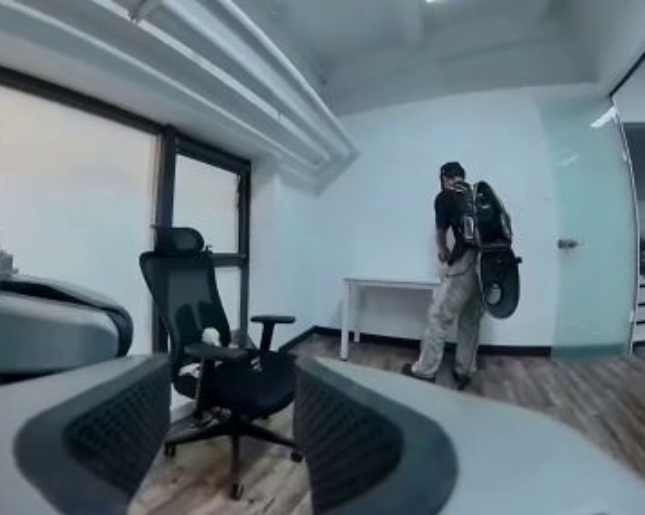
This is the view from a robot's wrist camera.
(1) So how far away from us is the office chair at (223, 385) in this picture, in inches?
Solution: 38.2 in
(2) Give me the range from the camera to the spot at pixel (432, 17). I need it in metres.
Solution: 2.289 m
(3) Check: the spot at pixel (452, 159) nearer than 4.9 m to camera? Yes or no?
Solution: yes
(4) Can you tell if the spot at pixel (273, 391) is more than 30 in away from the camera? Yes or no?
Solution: yes
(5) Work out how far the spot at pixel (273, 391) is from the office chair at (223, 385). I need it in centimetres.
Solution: 19.3 cm
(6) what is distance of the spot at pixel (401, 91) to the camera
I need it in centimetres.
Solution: 278.5 cm
